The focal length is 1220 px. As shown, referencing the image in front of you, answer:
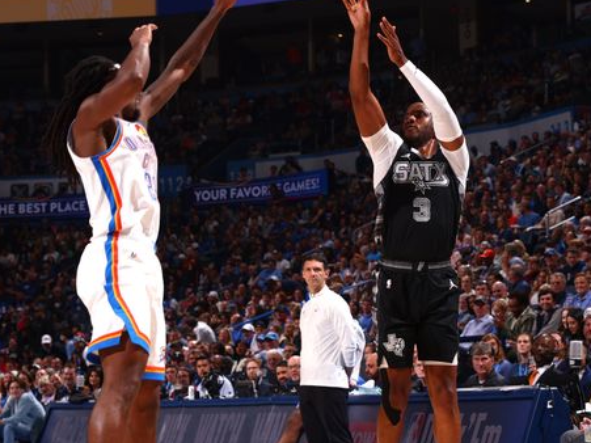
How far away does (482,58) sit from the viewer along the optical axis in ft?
112

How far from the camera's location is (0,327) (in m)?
30.0

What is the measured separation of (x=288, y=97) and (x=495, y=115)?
31.5ft

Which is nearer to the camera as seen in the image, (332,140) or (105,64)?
(105,64)

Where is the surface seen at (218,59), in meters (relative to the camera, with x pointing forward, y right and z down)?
(41.89, -2.63, -5.52)

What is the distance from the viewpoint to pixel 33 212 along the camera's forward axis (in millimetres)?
34434

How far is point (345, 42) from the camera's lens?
40441 millimetres

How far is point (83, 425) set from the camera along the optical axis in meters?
17.0

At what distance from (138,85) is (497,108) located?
25756mm

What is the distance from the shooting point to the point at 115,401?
5.41m

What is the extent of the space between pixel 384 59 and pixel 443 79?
119 inches

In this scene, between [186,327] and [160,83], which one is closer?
[160,83]

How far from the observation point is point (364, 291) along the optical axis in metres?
20.3

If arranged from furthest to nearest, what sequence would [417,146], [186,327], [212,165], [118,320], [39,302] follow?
[212,165] > [39,302] > [186,327] > [417,146] > [118,320]

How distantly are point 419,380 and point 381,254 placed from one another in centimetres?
551

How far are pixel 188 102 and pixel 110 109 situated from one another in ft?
113

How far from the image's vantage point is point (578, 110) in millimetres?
27212

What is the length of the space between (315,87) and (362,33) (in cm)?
3125

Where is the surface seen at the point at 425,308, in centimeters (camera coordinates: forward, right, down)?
(672, 72, 48)

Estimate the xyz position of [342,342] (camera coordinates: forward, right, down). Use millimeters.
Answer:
(10835, 421, 1081)

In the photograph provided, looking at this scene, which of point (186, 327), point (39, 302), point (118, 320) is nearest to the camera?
point (118, 320)

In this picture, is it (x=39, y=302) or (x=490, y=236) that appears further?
(x=39, y=302)

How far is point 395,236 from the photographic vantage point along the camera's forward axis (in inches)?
269
